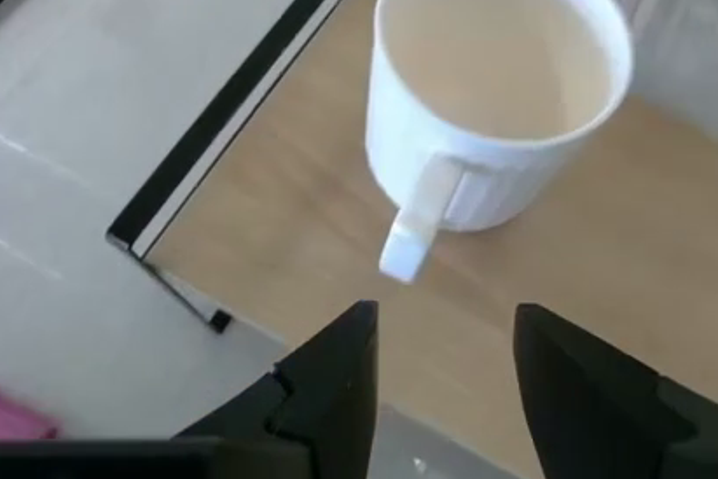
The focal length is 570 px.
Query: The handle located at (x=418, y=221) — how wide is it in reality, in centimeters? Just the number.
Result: 1.3
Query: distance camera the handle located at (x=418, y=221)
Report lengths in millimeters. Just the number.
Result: 170
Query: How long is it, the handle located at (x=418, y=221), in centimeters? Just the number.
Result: 4.5
